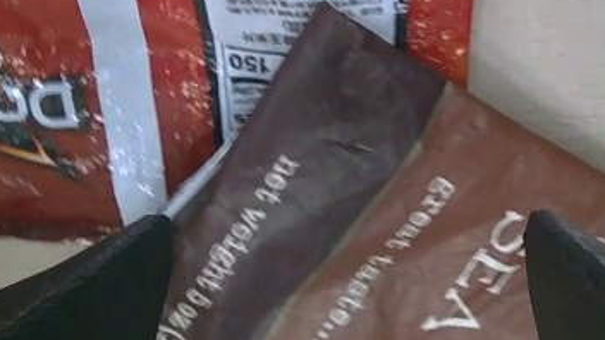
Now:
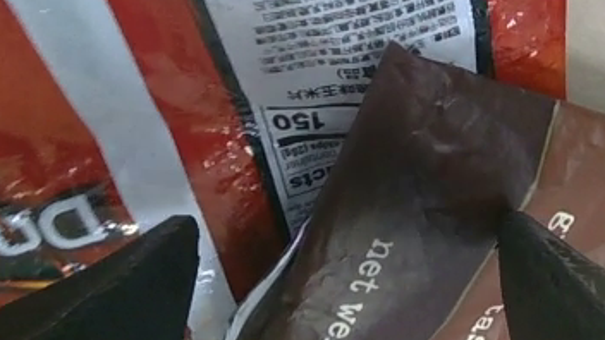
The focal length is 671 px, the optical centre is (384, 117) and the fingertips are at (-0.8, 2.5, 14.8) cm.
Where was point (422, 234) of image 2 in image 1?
[322, 160]
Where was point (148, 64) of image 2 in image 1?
out of view
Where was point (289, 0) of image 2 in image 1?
out of view
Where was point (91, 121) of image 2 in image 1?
[90, 21]
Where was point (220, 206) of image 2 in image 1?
[174, 124]
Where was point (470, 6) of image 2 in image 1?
out of view
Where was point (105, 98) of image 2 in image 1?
[104, 5]
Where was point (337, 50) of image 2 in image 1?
[284, 3]
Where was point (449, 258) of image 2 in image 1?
[341, 189]
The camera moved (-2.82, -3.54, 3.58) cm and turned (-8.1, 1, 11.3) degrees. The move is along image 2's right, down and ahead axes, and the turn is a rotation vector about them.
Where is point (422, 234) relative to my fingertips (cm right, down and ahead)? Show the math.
Same point in image 1: (322, 160)
Lens distortion: small
Corrected for the turn = (322, 160) rotated by (8.1, -1, -11.3) degrees = (311, 78)
Disparity in y = 78 - 234 = -156 px
Pixels from centre = 78 - 117 = -39 px
Depth = (focal length × move down - pixels from centre × move ahead) / disparity = (671 × (-3.54) - (-39) × 3.58) / (-156) = (-2375.34 - (-139.62)) / (-156) = -2235.72 / (-156) = 14.3 cm
Right of the camera = (x - centre x) × depth / focal length = (422 - 384) × 14.3 / 671 = 0.8 cm
Down from the camera = (y - centre y) × depth / focal length = (234 - 117) × 14.3 / 671 = 2.5 cm
Offset = (right, down, depth) - fingertips = (0.8, 2.5, 14.3) - (-0.8, 2.5, 14.8) = (1.6, 0.0, -0.5) cm
Would the fingertips close on that exact spot? yes
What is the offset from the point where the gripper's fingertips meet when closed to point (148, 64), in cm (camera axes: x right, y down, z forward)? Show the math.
Same point in image 1: out of view, so can't triangulate
Depth ≈ 13.2 cm
Right of the camera = (x - centre x) × depth / focal length = (148 - 384) × 13.2 / 671 = -4.6 cm
Down from the camera = (y - centre y) × depth / focal length = (64 - 117) × 13.2 / 671 = -1.0 cm
Offset = (right, down, depth) - fingertips = (-4.6, -1.0, 13.2) - (-0.8, 2.5, 14.8) = (-3.8, -3.5, -1.6) cm
Would the fingertips close on that exact spot? no
